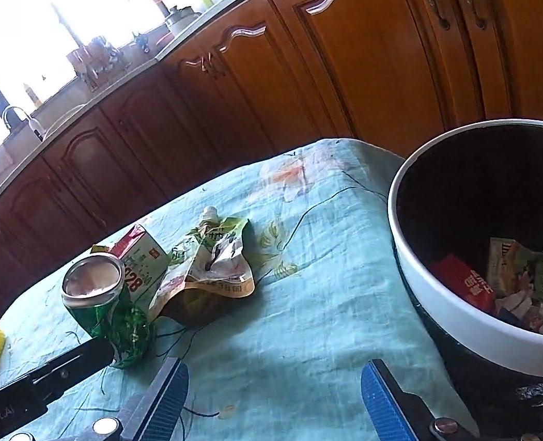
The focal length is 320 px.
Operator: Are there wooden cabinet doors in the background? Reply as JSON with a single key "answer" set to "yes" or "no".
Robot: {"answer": "yes"}
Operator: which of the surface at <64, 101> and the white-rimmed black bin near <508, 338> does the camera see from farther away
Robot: surface at <64, 101>
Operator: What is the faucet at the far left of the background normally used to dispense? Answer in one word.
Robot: water
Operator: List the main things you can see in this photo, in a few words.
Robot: crushed green can, red box, crumpled wrapper, round bin, tablecloth, wooden cabinets
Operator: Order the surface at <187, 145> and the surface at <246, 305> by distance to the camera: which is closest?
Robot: surface at <246, 305>
